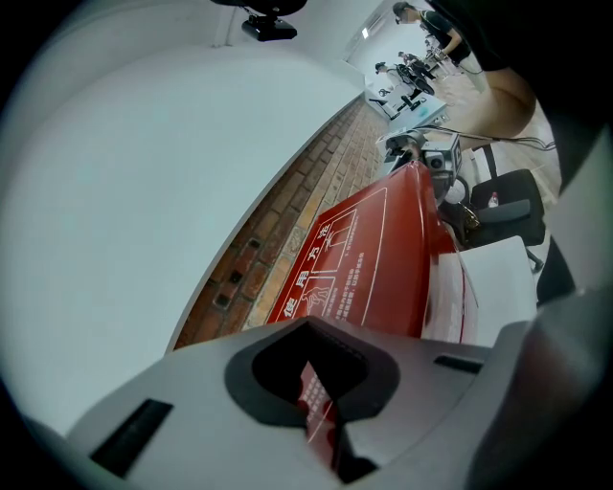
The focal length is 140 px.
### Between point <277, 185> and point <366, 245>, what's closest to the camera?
Point <366, 245> is nearer the lens.

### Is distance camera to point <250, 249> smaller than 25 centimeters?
no

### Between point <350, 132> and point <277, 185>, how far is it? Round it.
Around 88 centimeters.

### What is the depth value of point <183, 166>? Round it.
Point <183, 166> sits about 27 centimeters away.

